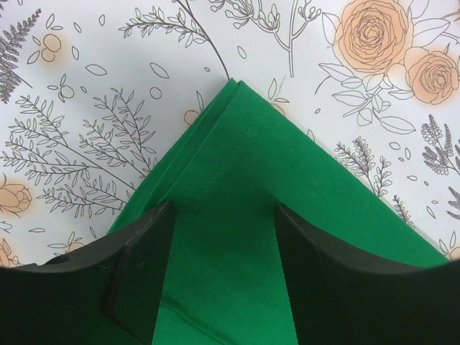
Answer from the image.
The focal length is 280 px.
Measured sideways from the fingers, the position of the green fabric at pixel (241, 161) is 1.0 cm to the right.
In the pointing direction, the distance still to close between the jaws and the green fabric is 2.0 cm.
